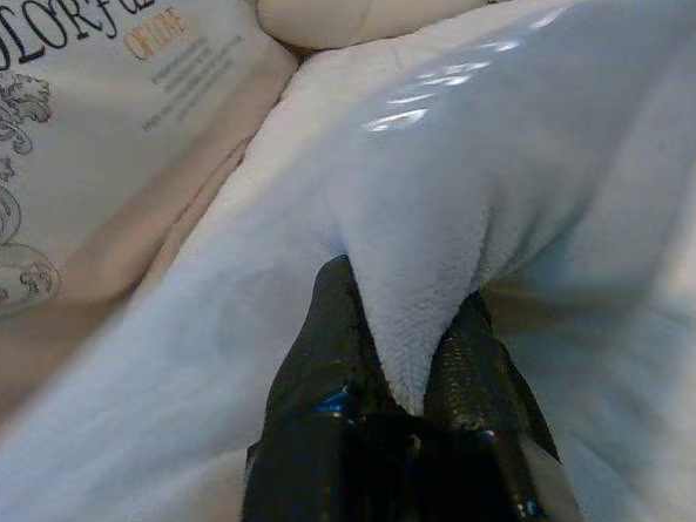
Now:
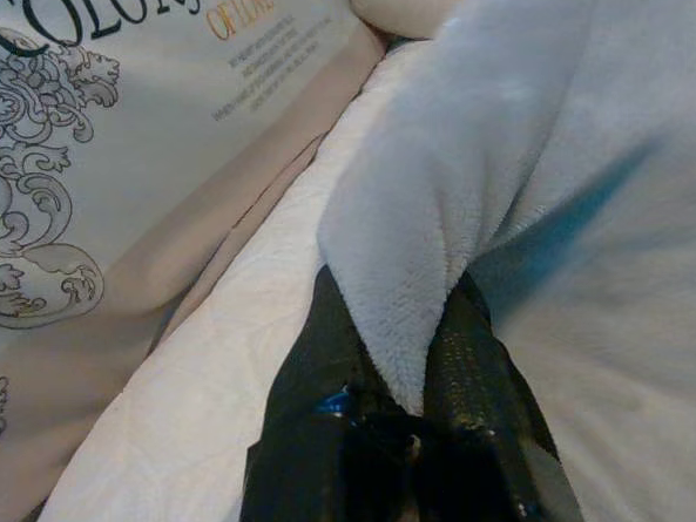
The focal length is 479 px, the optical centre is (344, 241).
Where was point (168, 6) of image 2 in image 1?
[86, 32]
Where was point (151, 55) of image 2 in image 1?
[77, 76]
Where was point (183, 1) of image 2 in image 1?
[100, 28]
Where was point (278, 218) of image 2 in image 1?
[215, 210]
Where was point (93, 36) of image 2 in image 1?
[20, 61]
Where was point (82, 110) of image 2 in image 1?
[19, 126]
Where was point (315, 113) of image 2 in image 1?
[238, 120]
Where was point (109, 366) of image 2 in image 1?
[74, 352]
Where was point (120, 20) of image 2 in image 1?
[43, 46]
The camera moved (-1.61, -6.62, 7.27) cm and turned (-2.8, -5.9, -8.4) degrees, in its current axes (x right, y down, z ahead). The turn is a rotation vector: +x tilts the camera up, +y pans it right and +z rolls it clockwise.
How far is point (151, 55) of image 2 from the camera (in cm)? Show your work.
Match in image 1: (77, 76)
Lens distortion: small
Corrected for the turn = (77, 76) rotated by (2.8, 5.9, 8.4) degrees = (161, 25)
Disparity in y = 25 - 55 = -30 px
Pixels from centre = 25 - 241 = -216 px
Depth = (focal length × move down - pixels from centre × move ahead) / disparity = (479 × (-6.62) - (-216) × 7.27) / (-30) = (-3170.98 - (-1570.32)) / (-30) = -1600.66 / (-30) = 53.4 cm
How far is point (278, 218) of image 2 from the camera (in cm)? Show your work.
Match in image 1: (215, 210)
Lens distortion: small
Corrected for the turn = (215, 210) rotated by (2.8, 5.9, 8.4) degrees = (273, 173)
Disparity in y = 173 - 218 = -45 px
Pixels from centre = 173 - 241 = -68 px
Depth = (focal length × move down - pixels from centre × move ahead) / disparity = (479 × (-6.62) - (-68) × 7.27) / (-45) = (-3170.98 - (-494.36)) / (-45) = -2676.62 / (-45) = 59.5 cm
